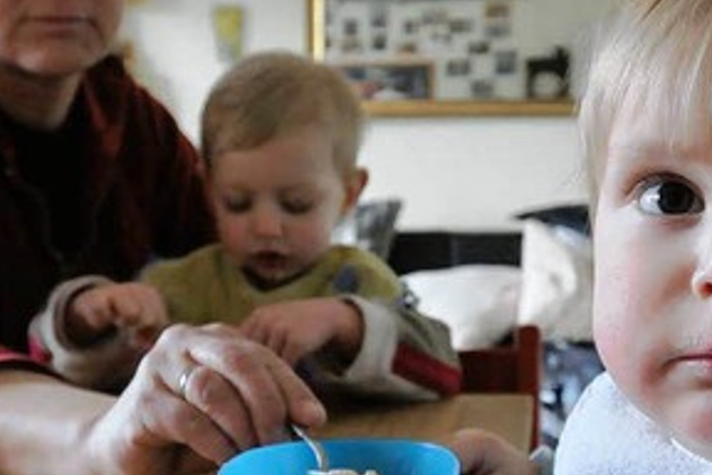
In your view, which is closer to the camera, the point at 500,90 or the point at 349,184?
the point at 349,184

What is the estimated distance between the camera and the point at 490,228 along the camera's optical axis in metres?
5.29

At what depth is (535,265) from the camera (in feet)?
13.3

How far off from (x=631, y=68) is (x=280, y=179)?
1.00m

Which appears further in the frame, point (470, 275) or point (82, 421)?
point (470, 275)

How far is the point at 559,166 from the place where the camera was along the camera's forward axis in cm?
527

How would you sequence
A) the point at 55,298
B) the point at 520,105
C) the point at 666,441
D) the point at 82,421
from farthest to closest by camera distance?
the point at 520,105 → the point at 55,298 → the point at 82,421 → the point at 666,441

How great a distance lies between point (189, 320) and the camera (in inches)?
63.7

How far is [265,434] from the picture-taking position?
919 millimetres

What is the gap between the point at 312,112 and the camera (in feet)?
5.70

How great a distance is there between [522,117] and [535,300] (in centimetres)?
149

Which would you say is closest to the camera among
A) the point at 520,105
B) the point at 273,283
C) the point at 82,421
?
the point at 82,421

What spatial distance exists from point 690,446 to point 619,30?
239 millimetres

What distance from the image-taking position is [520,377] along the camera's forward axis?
168 cm

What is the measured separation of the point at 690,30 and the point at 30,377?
0.66 metres

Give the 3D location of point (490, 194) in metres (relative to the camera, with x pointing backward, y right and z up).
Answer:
(-5.31, 0.55, 0.17)

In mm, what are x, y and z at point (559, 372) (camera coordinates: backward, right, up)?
(-3430, 537, -354)

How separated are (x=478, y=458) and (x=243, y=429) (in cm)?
17

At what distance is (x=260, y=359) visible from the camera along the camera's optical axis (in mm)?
934

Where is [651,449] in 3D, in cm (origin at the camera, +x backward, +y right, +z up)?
(-82, 19, -13)

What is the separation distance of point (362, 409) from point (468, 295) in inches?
110

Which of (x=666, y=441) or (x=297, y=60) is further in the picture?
(x=297, y=60)

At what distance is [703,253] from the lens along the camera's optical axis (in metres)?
0.65
